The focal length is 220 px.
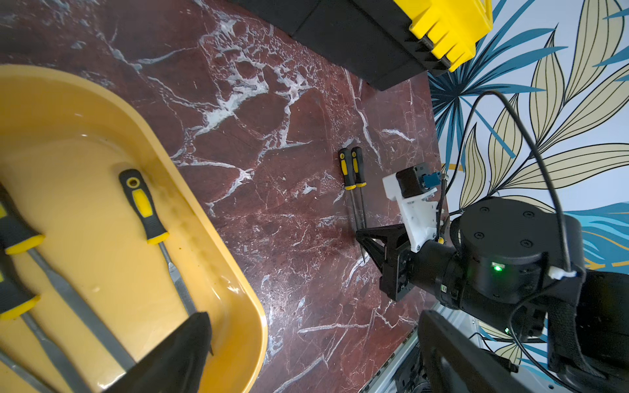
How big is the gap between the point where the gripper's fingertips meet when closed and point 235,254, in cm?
17.0

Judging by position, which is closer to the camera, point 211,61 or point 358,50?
point 211,61

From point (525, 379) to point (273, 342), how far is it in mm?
381

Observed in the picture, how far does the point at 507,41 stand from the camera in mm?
496

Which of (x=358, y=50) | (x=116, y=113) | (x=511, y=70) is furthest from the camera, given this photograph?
(x=511, y=70)

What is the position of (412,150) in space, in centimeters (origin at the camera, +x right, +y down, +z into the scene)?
(22.7, -9.7, 50.5)

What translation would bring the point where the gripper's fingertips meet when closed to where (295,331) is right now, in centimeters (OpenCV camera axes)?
(-2.3, 11.2, 18.6)

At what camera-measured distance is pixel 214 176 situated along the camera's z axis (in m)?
0.234

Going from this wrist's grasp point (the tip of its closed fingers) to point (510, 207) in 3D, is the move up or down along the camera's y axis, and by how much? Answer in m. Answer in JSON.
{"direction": "up", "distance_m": 0.042}

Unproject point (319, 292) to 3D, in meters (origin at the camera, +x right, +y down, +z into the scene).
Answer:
(0.008, 0.127, 0.308)

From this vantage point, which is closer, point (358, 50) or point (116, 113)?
point (116, 113)

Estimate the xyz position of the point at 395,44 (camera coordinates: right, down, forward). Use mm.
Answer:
(113, -197, 305)

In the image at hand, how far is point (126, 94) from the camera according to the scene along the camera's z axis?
0.636ft

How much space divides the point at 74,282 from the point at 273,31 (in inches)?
12.67

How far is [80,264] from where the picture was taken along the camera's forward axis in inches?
6.53

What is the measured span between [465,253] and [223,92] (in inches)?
11.17

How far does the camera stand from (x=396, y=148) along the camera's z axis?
46.2cm

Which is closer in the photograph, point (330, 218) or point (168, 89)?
point (168, 89)

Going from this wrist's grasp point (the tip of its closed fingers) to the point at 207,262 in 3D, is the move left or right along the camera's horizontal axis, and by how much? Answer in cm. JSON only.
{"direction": "left", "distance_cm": 10.3}

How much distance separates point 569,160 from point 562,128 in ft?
0.208

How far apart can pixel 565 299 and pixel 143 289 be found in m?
0.332

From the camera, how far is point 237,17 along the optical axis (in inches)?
10.39

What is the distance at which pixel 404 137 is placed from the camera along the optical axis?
48.7 cm

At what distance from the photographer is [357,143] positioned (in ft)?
1.265

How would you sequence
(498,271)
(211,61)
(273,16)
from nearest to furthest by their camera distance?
(498,271) → (211,61) → (273,16)

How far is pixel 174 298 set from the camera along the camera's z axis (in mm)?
201

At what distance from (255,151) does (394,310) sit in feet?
1.213
